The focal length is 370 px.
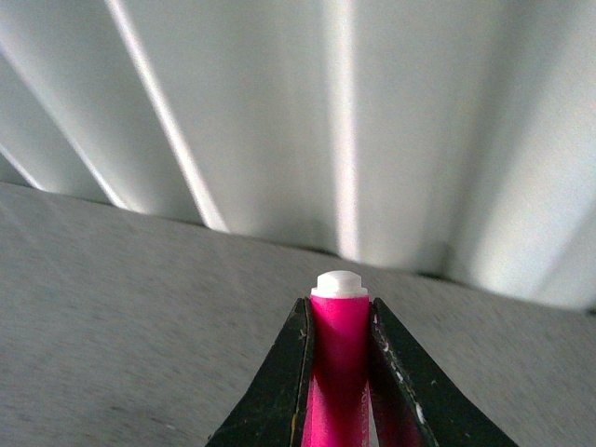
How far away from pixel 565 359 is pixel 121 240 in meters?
0.440

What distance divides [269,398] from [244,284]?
0.304 meters

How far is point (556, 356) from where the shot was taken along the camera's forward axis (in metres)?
0.280

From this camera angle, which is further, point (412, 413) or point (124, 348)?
point (124, 348)

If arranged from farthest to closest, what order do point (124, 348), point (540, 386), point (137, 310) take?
1. point (137, 310)
2. point (124, 348)
3. point (540, 386)

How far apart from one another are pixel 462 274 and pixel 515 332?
0.218 ft

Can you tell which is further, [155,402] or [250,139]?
[250,139]

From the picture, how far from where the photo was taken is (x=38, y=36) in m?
0.312

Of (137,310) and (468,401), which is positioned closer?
(468,401)

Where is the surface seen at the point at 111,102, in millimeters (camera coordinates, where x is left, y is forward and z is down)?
(188, 368, -125)

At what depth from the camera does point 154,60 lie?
0.263 metres

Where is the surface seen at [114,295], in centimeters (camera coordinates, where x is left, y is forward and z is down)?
(18.8, 37.5, 6.9)

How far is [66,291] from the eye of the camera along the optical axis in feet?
1.263

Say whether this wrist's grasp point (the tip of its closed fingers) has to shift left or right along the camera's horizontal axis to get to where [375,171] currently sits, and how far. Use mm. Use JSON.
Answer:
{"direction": "right", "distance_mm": 50}

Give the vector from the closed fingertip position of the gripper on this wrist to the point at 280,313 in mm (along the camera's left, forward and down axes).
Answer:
(24, 236, 55)

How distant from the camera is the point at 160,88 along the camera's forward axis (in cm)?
28.0

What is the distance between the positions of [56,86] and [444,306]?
0.406 meters

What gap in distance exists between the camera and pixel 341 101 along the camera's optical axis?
0.235m

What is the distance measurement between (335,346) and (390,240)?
0.908 feet

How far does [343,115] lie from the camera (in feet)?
0.795

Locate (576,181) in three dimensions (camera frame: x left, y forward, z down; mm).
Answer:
(-172, 228, -29)

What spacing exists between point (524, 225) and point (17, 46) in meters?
0.441

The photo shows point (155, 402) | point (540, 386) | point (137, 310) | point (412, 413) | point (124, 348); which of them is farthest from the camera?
point (137, 310)

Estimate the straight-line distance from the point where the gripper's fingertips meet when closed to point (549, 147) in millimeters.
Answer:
208

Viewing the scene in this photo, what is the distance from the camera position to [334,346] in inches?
3.45

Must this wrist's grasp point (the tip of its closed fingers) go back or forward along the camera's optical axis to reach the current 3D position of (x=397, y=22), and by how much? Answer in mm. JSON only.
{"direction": "forward", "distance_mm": 99}

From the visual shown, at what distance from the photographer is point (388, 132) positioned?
253 mm
